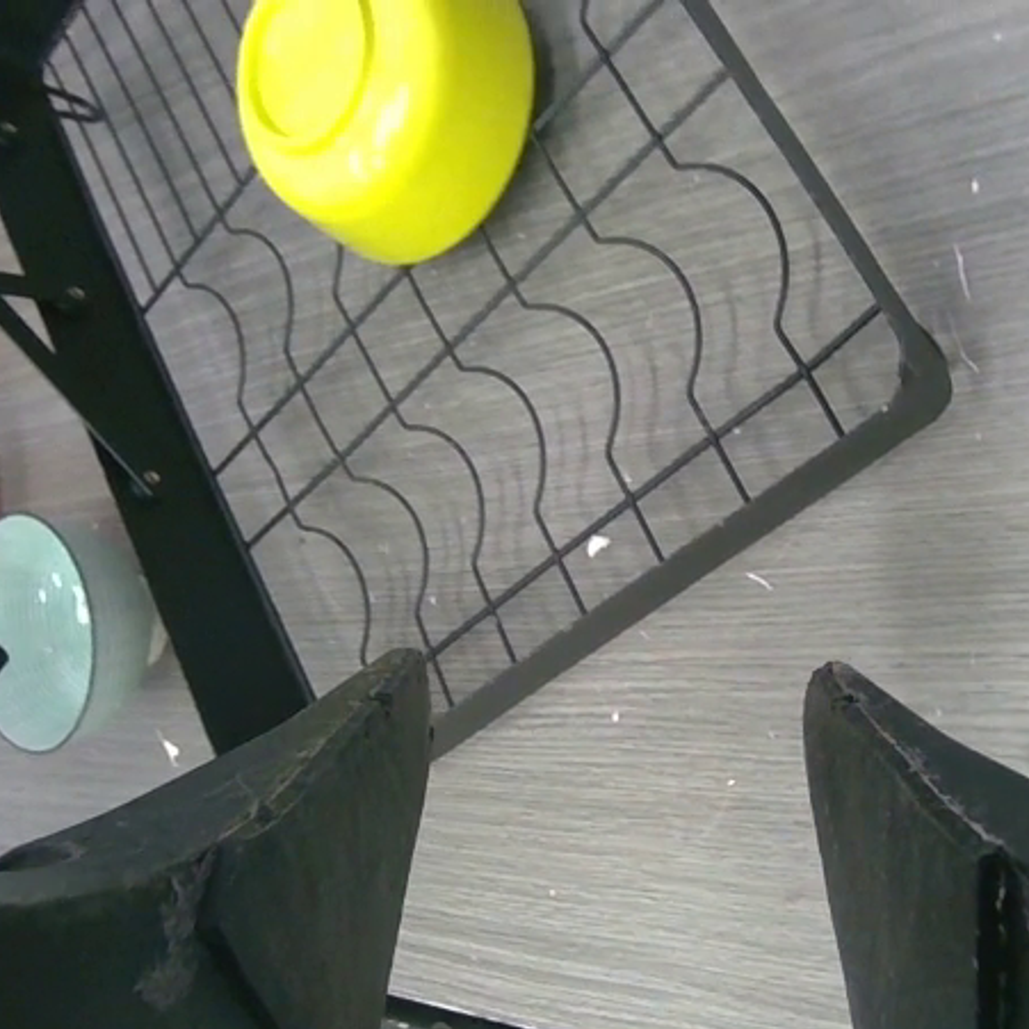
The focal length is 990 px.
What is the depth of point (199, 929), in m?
0.07
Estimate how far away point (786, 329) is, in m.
0.31
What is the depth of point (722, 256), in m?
0.32
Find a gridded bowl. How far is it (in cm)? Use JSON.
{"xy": [58, 603], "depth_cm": 46.5}
